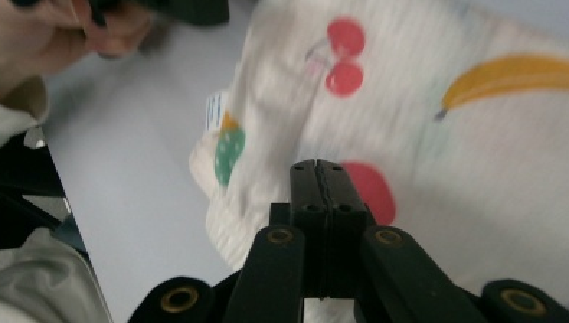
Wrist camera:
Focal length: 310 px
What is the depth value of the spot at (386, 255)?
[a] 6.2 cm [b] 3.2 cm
a

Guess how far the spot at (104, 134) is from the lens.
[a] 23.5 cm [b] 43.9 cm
a

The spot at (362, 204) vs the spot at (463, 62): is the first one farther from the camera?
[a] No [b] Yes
a

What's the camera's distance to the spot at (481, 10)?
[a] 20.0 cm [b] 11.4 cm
b

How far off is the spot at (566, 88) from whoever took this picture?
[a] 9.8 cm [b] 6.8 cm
a

